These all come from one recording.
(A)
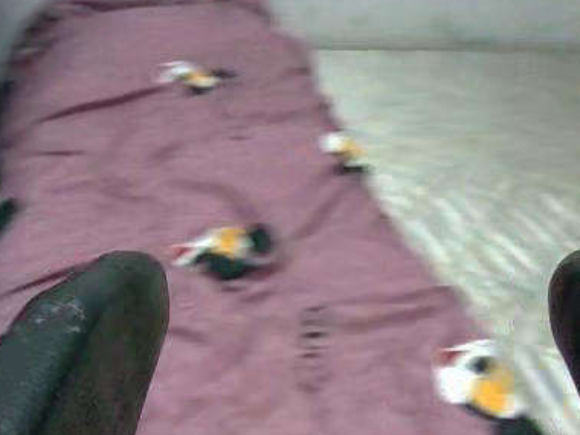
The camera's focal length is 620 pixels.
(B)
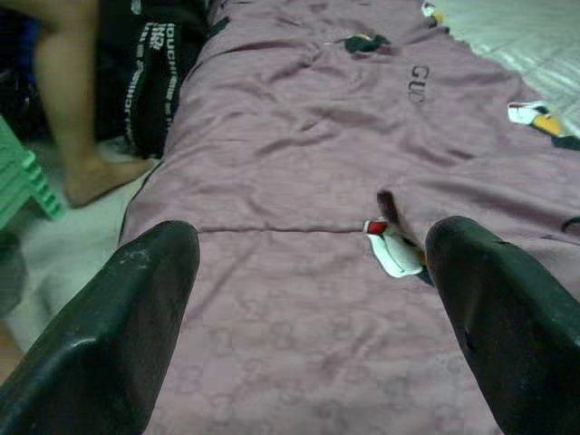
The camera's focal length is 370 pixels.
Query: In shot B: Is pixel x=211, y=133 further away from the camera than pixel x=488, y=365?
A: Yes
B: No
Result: A
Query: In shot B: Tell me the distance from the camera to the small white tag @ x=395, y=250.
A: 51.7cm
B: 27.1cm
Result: B
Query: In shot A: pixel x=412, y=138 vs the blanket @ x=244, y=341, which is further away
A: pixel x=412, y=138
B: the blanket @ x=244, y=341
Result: A
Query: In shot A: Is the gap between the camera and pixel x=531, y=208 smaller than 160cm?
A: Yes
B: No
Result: A
